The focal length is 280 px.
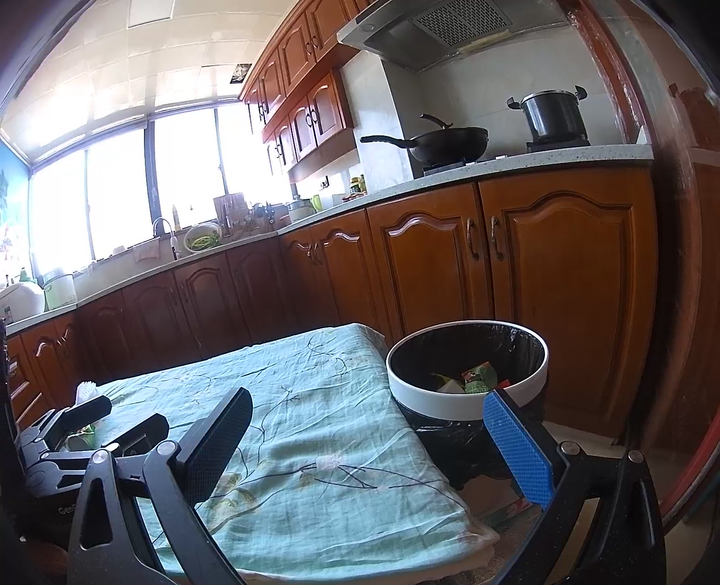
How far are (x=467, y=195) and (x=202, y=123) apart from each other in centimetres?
254.9

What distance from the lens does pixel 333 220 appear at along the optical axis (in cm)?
116.9

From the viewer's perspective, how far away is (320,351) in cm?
49.4

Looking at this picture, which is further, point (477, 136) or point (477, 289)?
point (477, 136)

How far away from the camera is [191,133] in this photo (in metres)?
1.76

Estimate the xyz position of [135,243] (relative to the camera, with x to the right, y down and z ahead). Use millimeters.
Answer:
(-1868, -531, 1615)

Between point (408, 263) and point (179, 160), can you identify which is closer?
point (408, 263)

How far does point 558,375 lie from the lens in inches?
23.92

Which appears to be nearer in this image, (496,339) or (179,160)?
(496,339)

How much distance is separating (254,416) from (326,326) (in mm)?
1255

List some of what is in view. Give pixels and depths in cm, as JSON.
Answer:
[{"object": "white-rimmed trash bin", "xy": [468, 365], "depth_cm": 41.1}]

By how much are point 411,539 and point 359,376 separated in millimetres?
250

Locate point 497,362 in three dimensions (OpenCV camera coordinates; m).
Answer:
(0.199, 0.081, 0.383)

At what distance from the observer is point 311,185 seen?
2250 millimetres

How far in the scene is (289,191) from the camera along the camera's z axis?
94.42 inches

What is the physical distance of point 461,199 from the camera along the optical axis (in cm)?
67.2

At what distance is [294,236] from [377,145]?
68.7 centimetres

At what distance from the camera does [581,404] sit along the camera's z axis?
22.07 inches
